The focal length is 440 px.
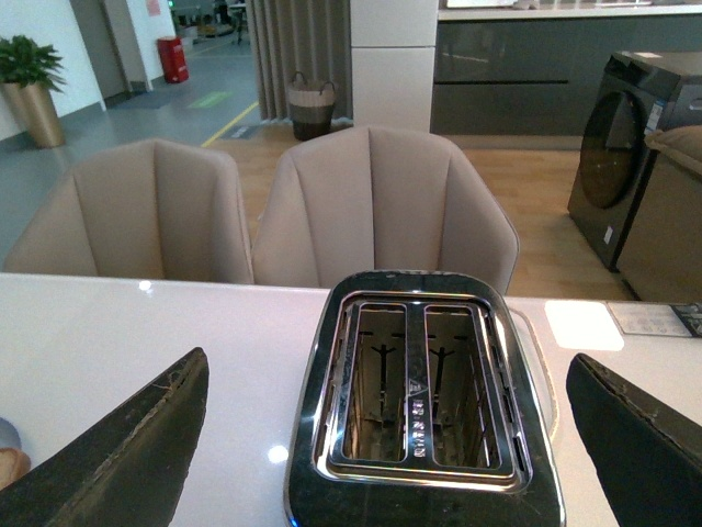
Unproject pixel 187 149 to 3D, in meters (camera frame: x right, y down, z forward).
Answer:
(-0.314, -0.227, 0.833)

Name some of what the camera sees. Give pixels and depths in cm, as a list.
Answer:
- white card (582, 323): 63.5 cm
- toaster (318, 439): 25.7 cm

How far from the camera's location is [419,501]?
222mm

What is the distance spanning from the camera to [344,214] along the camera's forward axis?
0.86m

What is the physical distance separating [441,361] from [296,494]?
0.20m

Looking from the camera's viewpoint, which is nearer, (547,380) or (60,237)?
(547,380)

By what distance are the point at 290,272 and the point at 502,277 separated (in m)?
0.40

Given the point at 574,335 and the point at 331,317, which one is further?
the point at 574,335

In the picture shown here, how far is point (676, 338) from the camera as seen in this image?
1.977 ft

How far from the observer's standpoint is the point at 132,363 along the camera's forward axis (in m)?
0.59

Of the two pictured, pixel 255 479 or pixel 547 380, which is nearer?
pixel 255 479

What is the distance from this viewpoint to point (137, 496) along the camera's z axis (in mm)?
73

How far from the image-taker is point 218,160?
0.80m

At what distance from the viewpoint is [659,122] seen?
1679 millimetres

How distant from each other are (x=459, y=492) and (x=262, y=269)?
596 mm

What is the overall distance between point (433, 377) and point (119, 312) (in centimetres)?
52.7

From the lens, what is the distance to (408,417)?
267mm

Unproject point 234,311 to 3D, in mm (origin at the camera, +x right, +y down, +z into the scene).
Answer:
(-183, 67, 685)
